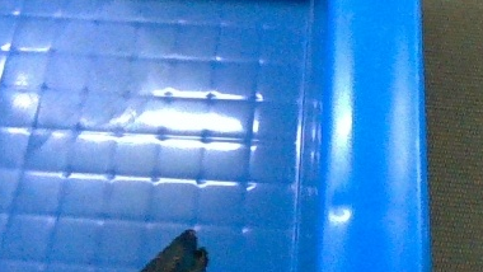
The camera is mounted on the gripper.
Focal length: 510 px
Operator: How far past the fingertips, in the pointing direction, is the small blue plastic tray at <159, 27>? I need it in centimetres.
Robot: Approx. 17.8 centimetres.
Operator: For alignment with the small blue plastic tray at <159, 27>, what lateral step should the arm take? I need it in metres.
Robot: Approximately 0.091 metres left.
